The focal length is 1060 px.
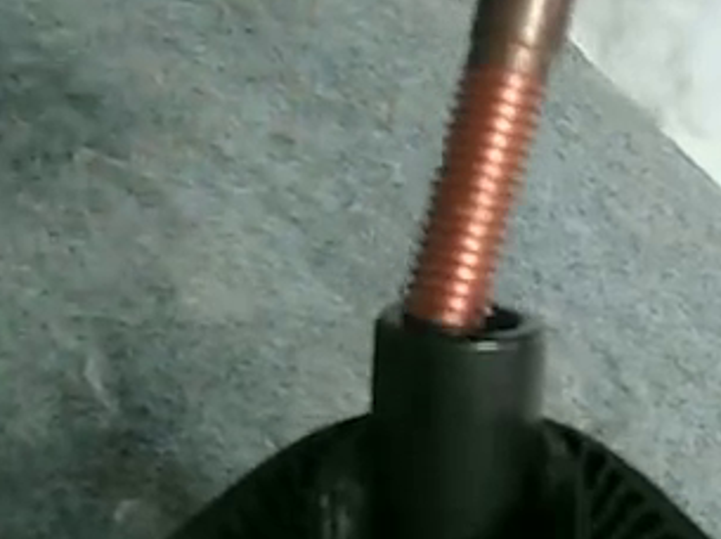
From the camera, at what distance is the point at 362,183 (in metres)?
0.333

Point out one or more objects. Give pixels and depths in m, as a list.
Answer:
- black sleeve (452, 459): 0.113 m

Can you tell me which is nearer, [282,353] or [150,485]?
[150,485]

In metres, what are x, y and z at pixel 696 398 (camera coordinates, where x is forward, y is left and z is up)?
(0.340, -0.110, -0.043)

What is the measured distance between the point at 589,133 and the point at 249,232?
0.620ft

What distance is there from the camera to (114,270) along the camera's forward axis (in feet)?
0.863

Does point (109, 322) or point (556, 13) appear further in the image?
point (109, 322)

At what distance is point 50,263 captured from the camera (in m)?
0.256

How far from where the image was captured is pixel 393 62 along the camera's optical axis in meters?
0.391

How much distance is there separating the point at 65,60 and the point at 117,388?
0.109 meters

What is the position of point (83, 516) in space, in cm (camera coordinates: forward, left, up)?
(21.8, 5.3, -4.8)

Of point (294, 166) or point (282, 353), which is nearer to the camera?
point (282, 353)

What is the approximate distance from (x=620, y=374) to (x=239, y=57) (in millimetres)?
157

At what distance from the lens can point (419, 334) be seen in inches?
4.36

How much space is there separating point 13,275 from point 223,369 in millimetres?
50

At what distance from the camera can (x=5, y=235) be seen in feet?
0.837

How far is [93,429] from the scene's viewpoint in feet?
0.760

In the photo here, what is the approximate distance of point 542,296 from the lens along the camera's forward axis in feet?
1.109
